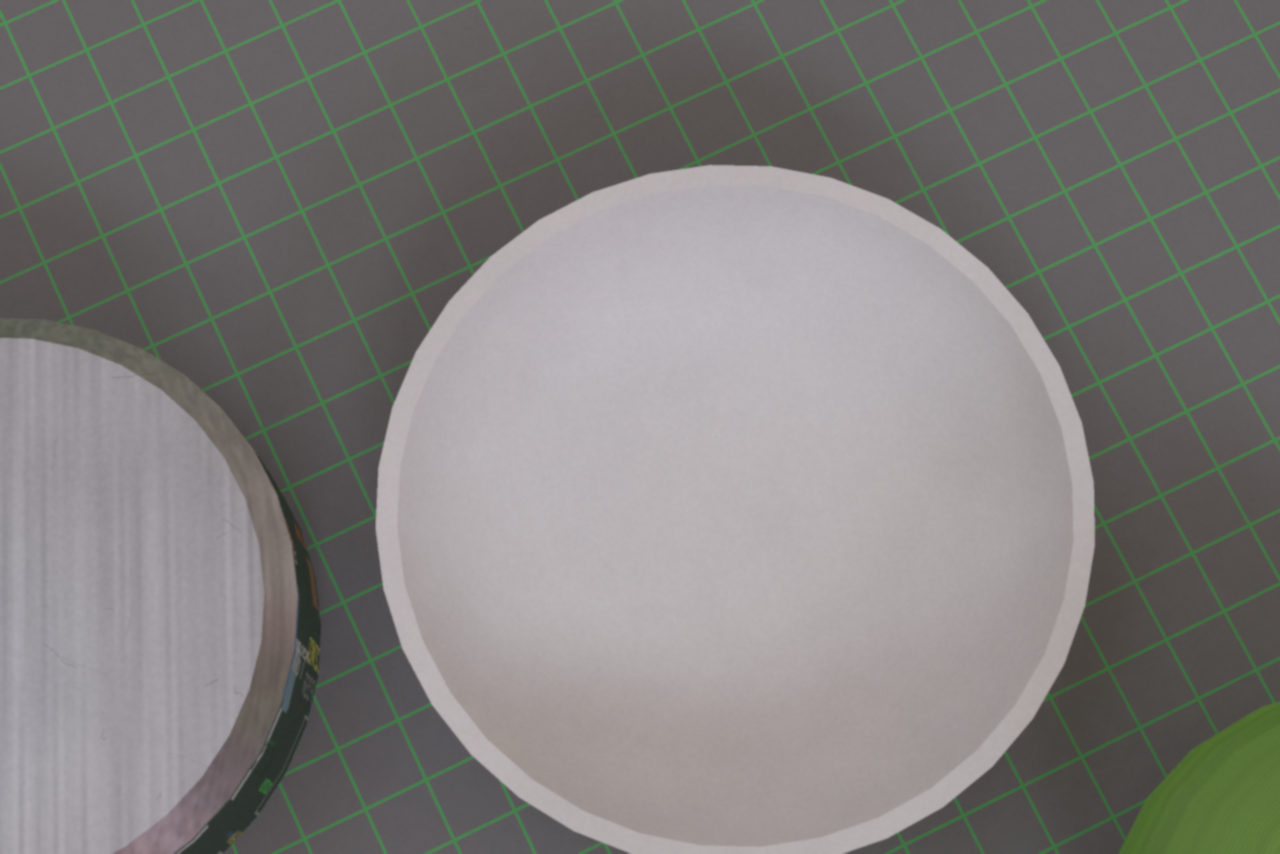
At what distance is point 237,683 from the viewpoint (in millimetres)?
350

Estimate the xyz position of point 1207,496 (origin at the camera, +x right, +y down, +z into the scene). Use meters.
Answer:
(0.086, 0.011, 0.391)

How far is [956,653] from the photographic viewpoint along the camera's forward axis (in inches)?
14.79

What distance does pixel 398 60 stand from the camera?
408 mm

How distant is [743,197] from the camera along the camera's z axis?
1.238 feet

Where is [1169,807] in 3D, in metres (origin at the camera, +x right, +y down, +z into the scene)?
(0.069, 0.050, 0.338)

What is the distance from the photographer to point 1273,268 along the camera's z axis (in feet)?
1.312

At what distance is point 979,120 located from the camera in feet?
1.331

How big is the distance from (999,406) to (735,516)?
4.3 cm

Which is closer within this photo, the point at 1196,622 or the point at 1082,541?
the point at 1082,541

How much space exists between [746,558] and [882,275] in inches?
1.84

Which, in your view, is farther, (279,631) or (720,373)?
(720,373)

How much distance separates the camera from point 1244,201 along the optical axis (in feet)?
1.320

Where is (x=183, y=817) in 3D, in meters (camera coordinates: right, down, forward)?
(-0.061, 0.053, 0.347)

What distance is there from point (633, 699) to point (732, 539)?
28 mm

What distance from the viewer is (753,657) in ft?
1.252

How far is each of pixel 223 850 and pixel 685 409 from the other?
0.094 m

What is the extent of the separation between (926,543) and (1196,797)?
67 mm

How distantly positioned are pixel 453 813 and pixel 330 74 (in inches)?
4.65

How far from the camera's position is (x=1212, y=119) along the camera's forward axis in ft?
1.331

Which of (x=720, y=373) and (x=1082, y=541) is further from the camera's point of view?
(x=720, y=373)
